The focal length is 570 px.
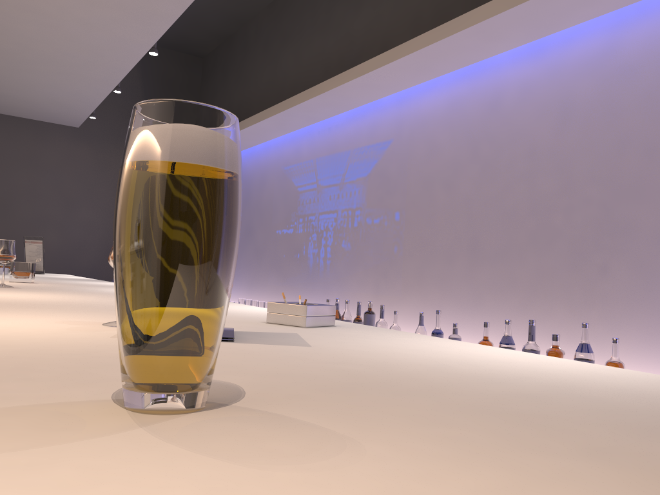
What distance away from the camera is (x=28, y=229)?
638 cm

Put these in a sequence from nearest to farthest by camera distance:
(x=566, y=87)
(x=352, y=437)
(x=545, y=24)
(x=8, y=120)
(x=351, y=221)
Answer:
(x=352, y=437) < (x=545, y=24) < (x=566, y=87) < (x=351, y=221) < (x=8, y=120)

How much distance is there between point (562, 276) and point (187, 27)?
17.8 feet

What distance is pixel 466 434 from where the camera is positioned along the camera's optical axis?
45 cm

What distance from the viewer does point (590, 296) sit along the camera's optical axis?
8.65 ft

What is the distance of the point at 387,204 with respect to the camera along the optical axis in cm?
396

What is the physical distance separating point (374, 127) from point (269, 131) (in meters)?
1.17

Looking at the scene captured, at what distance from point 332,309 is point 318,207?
338 centimetres

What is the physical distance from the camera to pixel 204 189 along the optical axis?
0.45 meters

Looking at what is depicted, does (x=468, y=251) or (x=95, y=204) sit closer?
(x=468, y=251)

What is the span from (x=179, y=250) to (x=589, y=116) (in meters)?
2.71

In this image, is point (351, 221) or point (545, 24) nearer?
point (545, 24)

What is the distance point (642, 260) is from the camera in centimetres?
245

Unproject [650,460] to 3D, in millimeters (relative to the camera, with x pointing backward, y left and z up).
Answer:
(-407, -228, -152)

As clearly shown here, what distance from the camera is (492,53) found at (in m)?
3.01

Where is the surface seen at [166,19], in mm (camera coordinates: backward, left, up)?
(-3186, 911, 1270)

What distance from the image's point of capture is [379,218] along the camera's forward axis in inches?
158

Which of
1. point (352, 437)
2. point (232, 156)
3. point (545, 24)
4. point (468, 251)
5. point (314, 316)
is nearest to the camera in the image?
point (352, 437)

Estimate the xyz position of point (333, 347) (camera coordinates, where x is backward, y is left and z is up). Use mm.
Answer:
(-961, -6, -169)

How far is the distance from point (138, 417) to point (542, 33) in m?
2.84

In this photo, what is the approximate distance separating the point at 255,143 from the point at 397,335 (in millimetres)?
4411

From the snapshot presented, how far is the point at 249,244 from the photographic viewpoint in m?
5.82

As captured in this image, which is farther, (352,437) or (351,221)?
(351,221)
